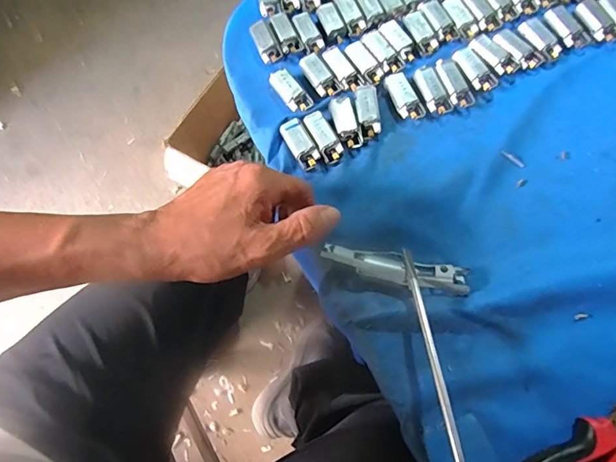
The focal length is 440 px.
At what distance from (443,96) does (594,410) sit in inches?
10.44

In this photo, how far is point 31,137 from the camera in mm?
1162

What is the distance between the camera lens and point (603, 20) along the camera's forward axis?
1.352ft

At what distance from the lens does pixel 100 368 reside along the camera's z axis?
428 mm

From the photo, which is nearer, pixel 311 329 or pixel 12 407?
pixel 12 407

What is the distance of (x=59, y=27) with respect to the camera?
1.298m

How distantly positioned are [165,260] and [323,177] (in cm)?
16.3

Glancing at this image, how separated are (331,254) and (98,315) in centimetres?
27.5

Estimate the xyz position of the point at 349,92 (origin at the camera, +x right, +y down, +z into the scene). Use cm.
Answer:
(3.7, -12.3, 39.3)

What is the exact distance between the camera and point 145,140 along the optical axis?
113.8 centimetres

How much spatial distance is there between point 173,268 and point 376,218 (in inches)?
6.34

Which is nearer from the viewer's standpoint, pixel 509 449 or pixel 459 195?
pixel 509 449

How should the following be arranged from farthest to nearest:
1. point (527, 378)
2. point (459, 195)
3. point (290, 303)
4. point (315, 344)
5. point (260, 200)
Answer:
point (290, 303) → point (315, 344) → point (459, 195) → point (527, 378) → point (260, 200)

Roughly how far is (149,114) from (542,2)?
1016 millimetres

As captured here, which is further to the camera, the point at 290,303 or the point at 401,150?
the point at 290,303

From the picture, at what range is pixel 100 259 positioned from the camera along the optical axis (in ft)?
0.831

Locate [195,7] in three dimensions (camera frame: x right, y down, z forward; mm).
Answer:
(-330, -655, 1283)

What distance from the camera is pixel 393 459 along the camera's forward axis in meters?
0.405

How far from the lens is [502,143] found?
37.6 centimetres

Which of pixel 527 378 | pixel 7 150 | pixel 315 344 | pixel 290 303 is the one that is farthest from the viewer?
pixel 7 150

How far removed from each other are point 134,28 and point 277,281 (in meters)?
0.891

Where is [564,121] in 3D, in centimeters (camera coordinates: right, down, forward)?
(22.2, -9.5, 38.7)

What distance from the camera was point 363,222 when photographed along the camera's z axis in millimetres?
347
